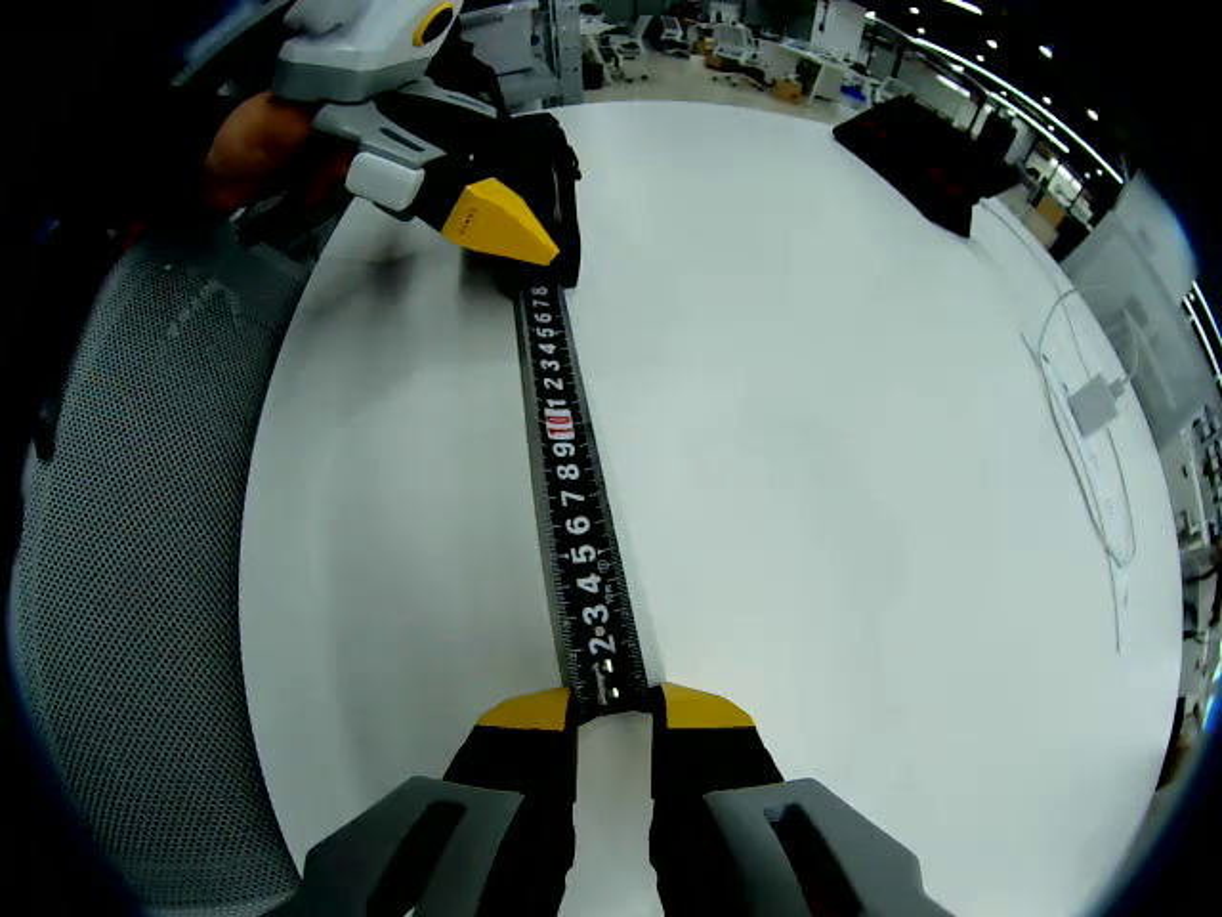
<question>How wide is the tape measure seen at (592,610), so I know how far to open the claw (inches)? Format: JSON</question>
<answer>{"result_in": 0.9}</answer>
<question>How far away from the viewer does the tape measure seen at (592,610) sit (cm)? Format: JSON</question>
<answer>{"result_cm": 11.4}</answer>
